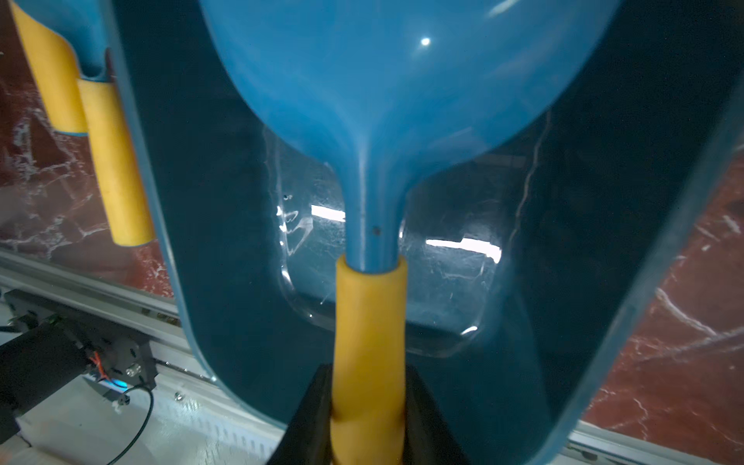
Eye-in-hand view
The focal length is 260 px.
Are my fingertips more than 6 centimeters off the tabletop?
yes
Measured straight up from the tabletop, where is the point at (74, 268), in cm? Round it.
0
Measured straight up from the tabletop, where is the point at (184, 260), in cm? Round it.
6
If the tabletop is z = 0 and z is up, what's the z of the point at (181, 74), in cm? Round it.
5
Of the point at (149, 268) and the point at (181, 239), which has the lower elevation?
point at (149, 268)
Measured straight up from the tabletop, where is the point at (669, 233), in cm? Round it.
7
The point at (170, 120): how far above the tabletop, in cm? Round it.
6
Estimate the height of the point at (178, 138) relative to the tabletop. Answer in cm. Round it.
6
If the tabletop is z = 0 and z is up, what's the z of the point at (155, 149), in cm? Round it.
6
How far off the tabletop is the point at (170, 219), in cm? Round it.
6
